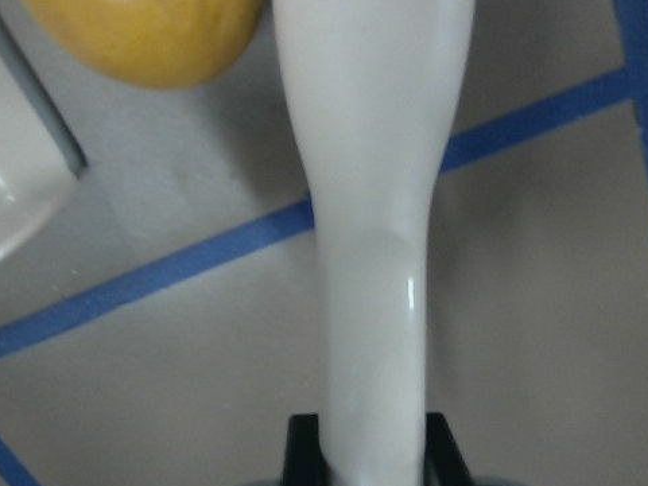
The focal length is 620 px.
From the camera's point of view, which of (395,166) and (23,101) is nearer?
(395,166)

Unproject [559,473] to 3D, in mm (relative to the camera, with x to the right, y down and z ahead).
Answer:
(90, 88, 239)

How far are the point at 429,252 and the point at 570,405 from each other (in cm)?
8.5

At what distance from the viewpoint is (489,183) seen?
18.4 centimetres

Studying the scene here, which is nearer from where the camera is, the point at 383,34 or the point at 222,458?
the point at 383,34

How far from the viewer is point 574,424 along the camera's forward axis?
0.752ft

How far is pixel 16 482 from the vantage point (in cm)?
22.6

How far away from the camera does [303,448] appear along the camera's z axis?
0.139 m

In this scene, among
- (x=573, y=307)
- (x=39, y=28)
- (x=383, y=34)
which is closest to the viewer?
(x=383, y=34)

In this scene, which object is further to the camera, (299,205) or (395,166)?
(299,205)

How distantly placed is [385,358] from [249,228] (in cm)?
7.1

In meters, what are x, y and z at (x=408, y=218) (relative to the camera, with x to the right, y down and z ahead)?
(0.018, -0.005, 0.131)

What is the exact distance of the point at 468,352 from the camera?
21.1 cm

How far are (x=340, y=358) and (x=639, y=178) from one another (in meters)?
0.114

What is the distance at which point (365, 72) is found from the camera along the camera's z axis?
0.121 meters

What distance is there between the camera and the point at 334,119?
0.125 meters

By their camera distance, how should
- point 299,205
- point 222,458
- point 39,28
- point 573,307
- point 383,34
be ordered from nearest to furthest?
point 383,34
point 39,28
point 299,205
point 573,307
point 222,458

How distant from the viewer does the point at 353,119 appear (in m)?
0.124

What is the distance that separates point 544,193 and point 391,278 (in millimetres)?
80

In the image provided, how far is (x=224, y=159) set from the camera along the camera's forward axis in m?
0.176

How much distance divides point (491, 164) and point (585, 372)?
3.48 inches

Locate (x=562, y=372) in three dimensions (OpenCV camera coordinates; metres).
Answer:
(0.083, 0.045, 0.218)

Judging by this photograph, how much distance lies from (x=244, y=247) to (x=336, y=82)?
0.080 meters
